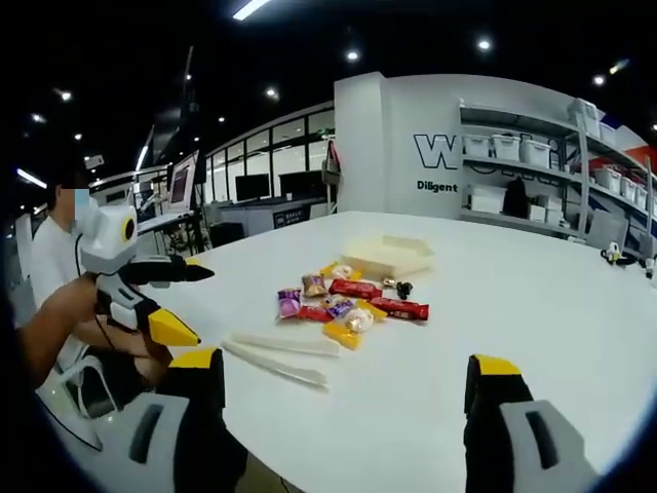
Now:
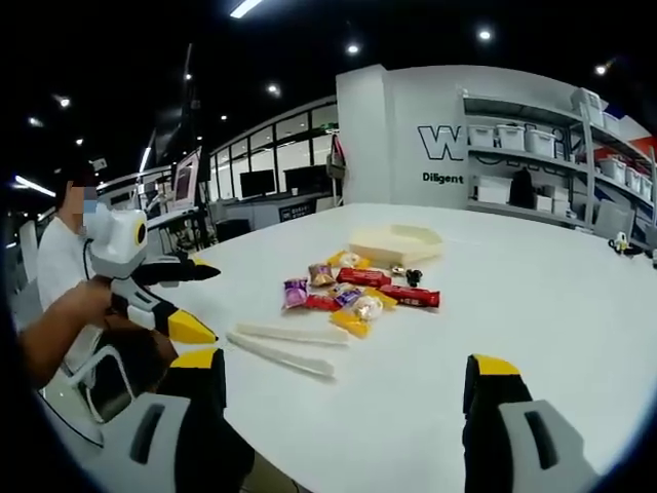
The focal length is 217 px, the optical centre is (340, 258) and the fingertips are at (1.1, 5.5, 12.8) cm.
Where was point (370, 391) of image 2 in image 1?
[360, 400]
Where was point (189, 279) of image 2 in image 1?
[180, 280]
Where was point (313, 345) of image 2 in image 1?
[306, 355]
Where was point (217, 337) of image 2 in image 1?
[199, 340]
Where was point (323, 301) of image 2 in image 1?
[316, 312]
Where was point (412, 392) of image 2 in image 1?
[400, 402]
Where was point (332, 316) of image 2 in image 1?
[324, 328]
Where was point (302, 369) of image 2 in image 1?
[295, 378]
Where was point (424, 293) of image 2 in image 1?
[413, 306]
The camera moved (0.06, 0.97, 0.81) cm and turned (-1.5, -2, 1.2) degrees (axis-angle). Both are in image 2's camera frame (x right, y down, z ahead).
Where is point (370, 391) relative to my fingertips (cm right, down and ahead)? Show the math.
Match in image 1: (360, 400)
Lens distortion: too large to triangulate
Depth: about 15.5 cm
Right of the camera: about 2.5 cm
Down from the camera: about 11.1 cm
Offset = (right, down, depth) - fingertips = (2.5, 11.1, 15.5) - (1.1, 5.5, 12.8) = (1.4, 5.6, 2.7) cm
Is that point where the fingertips would close? no
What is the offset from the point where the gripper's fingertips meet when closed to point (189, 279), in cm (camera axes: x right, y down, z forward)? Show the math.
Match in image 1: (180, 280)
Lens distortion: too large to triangulate
Depth: about 25.9 cm
Right of the camera: about -21.9 cm
Down from the camera: about 3.1 cm
Offset = (right, down, depth) - fingertips = (-21.9, 3.1, 25.9) - (1.1, 5.5, 12.8) = (-23.0, -2.4, 13.1) cm
Is that point where the fingertips would close? no
